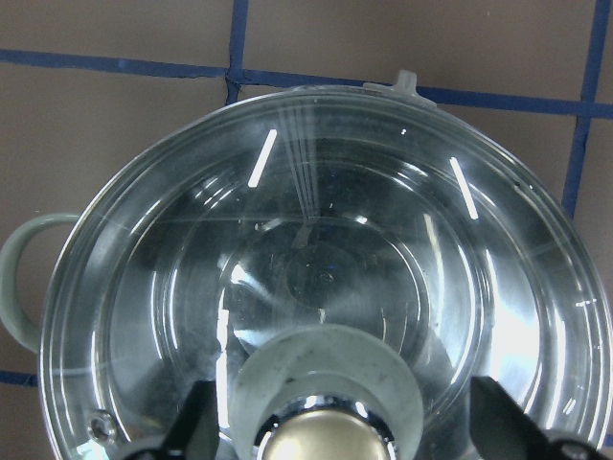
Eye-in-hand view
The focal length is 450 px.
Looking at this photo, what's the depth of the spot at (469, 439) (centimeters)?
13.5
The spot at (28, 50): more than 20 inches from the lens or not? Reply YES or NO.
NO
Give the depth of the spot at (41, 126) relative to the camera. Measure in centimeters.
31.5
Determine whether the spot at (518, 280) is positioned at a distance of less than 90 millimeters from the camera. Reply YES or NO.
NO
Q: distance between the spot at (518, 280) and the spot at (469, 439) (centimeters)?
9.2
